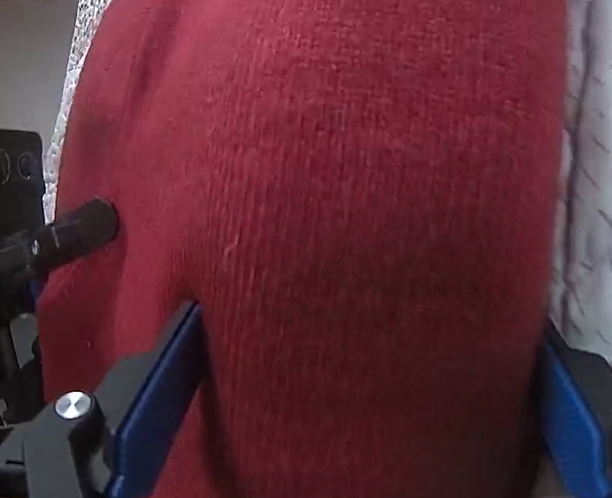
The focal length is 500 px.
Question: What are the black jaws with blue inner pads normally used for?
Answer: They are used for gripping and holding objects.

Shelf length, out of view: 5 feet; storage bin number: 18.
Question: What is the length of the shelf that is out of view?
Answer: 5 feet

Question: Give an estimate of the distance between the spot at pixel (82, 425) and the sweater seen at (345, 107). Measure in millimetres.
Answer: 74

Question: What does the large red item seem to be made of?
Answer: Knitted fabric

Question: I'd like to know which is nearer the camera: the sweater seen at (345, 107) or the spot at pixel (130, 193).
Answer: sweater seen at (345, 107)

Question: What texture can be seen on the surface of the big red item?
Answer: It has fine ribbed lines running along it.

